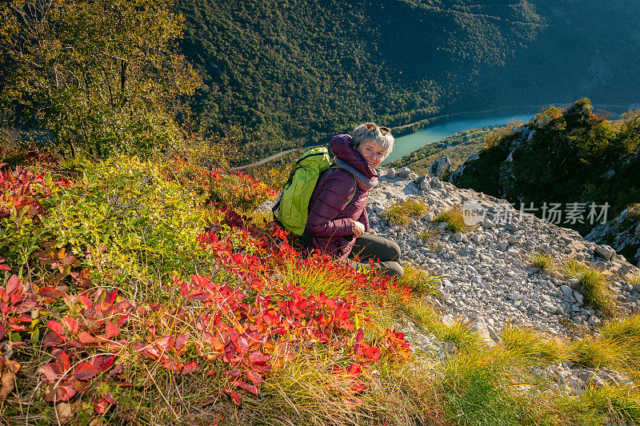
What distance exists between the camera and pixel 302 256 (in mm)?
3387

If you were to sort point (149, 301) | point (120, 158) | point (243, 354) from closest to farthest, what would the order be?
point (243, 354), point (149, 301), point (120, 158)

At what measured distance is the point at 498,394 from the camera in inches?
88.1

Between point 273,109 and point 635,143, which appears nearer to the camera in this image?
point 635,143

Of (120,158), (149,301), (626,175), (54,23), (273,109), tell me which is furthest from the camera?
(273,109)

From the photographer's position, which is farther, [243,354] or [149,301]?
[149,301]

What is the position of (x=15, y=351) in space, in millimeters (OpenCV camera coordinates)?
(-1358, 618, 1374)

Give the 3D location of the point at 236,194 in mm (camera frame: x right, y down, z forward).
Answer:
(-1684, -371, 6203)

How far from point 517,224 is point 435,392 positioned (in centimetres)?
568

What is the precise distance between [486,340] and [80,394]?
364 cm

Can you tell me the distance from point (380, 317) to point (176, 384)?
1.91 meters

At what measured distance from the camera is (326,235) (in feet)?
10.7

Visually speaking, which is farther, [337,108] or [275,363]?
[337,108]

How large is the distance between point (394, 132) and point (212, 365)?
78.8m

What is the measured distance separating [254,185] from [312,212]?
158 inches

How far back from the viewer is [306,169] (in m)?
3.40

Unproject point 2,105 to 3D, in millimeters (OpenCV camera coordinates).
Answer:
(-8789, -2993, 8531)

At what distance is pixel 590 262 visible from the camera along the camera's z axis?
6.00 metres

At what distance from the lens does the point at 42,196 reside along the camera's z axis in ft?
7.42

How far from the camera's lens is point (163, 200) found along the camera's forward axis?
249 cm

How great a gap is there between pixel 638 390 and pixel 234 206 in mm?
5921

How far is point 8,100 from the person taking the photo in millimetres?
7945

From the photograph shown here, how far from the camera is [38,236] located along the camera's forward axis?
5.50ft
